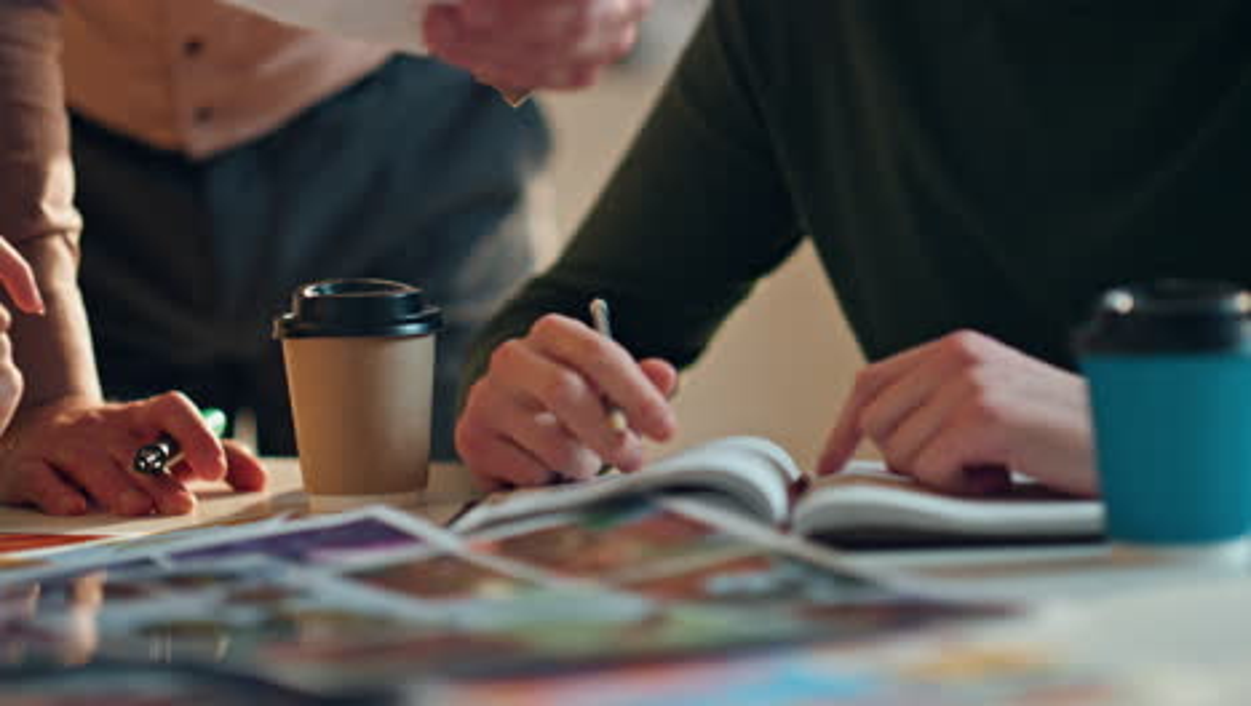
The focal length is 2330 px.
Next: depth of the point at 38,76 minus depth of the point at 1182,415.
(a) 0.57 m (b) 1.25 m
-> a
depth of the brown takeaway coffee cup
(a) 4.28 m (b) 1.22 m (c) 2.29 m
-> b
Please tell me the depth of the point at 410,351 as seen from the camera.
(a) 4.74 m (b) 0.63 m (c) 1.23 m (d) 2.42 m
-> c
Work out how far the point at 907,402 is from the camera's viewpoint.
(a) 4.96 m (b) 1.12 m (c) 1.84 m (d) 3.02 m
-> b
In three-dimensional space, how far apart are the point at 410,351 and the brown takeaway coffee cup near 362,389?
(a) 0.15 m (b) 0.07 m (c) 0.31 m (d) 0.03 m
-> d
